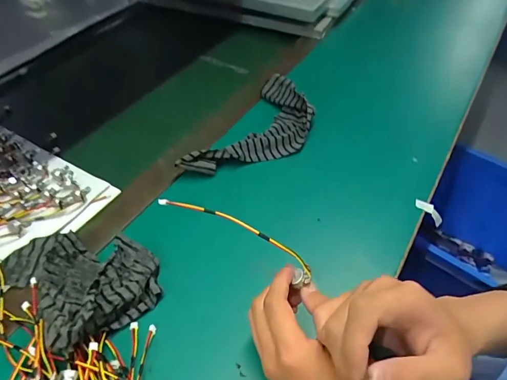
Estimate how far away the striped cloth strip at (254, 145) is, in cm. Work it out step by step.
Edge pixels: (185, 170), (288, 78)
Real size ≈ 20.8 cm
Size in the image = √((288 - 185)² + (170 - 78)²) = 138 px
Focal length ≈ 380 px
Depth = focal length × real size / size in the image = 380 × 20.8 / 138 = 57.3 cm
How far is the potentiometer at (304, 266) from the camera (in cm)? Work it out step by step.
Edge pixels: (164, 198), (307, 284)
Real size ≈ 14.0 cm
Size in the image = √((307 - 164)² + (284 - 198)²) = 167 px
Depth = focal length × real size / size in the image = 380 × 14.0 / 167 = 31.9 cm
